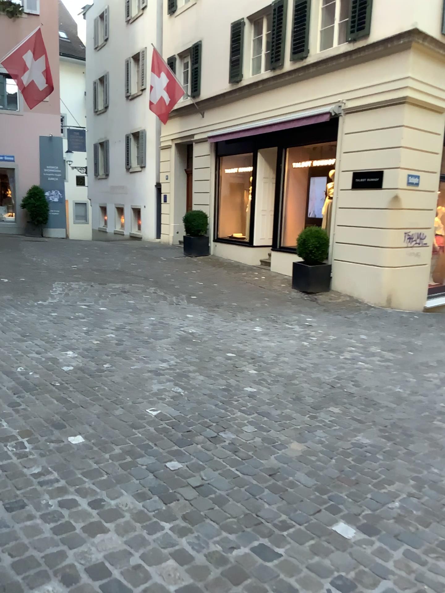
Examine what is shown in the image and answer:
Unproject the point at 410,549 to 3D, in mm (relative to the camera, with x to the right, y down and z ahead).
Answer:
(815, 1120, 2129)

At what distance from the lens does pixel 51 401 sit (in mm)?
3312

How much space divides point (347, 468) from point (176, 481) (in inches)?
40.1

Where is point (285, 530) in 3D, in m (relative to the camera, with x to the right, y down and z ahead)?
(0.28, 1.06, 2.16)

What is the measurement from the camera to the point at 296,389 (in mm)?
4191

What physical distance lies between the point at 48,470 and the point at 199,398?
1427 millimetres

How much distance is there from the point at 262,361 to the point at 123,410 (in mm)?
1962

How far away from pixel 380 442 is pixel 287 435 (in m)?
0.62

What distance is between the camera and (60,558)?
1.82 m

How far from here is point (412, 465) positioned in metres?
2.95

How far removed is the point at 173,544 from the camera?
6.48ft

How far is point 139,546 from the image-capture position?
194 centimetres

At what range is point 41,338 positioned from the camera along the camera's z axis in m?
4.85

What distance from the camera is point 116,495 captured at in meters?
2.27

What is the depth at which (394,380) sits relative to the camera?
4762mm

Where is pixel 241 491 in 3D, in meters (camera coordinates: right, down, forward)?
(0.10, 1.00, 2.44)
